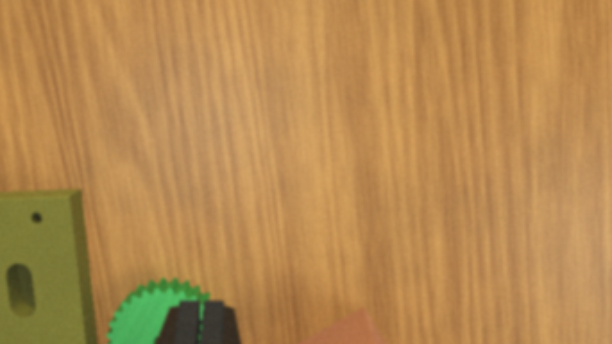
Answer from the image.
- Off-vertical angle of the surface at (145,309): 90 deg
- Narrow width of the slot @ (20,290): 0.5 in
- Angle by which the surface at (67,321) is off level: 0 deg
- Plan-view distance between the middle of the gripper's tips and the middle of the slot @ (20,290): 4.1 in
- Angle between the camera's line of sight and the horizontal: 81 deg
